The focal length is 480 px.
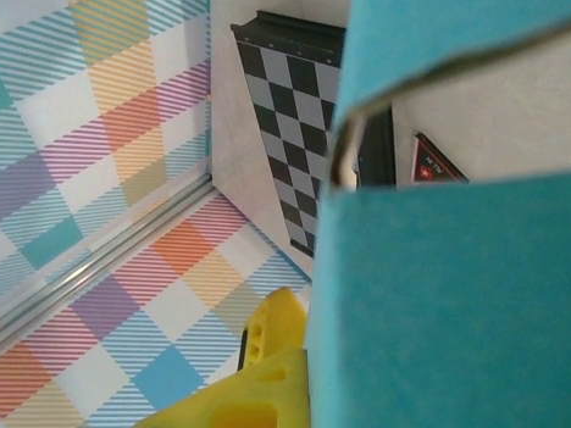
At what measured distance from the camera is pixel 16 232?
0.68 metres

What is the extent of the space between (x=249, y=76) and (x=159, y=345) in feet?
1.74

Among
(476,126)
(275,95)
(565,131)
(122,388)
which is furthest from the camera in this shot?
(122,388)

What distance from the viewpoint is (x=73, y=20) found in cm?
49.5

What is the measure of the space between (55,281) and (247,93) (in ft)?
1.61

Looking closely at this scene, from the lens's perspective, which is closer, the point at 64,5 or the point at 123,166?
the point at 64,5

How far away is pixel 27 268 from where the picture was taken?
76.8 centimetres

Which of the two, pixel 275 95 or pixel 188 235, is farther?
pixel 188 235

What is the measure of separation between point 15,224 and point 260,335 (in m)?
0.51

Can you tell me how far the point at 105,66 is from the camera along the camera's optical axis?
57.4 centimetres

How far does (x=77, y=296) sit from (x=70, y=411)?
7.51 inches

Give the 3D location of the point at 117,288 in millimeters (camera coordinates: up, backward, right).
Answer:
(-136, -895, -306)

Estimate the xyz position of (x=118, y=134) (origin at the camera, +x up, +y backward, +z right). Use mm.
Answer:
(113, -690, -237)

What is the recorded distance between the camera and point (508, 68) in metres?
0.36

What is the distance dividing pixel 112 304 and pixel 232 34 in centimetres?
53.7

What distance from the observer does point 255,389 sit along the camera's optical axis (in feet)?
0.25

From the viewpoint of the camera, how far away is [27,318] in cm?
82.9

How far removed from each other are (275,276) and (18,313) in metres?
0.45

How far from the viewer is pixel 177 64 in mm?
666

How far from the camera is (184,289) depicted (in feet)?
2.99

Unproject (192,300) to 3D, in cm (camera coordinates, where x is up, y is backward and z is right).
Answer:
(-16.0, -90.5, -17.2)

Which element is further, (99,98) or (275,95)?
(99,98)

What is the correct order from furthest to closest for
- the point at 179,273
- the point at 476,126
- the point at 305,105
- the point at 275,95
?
the point at 179,273, the point at 275,95, the point at 305,105, the point at 476,126
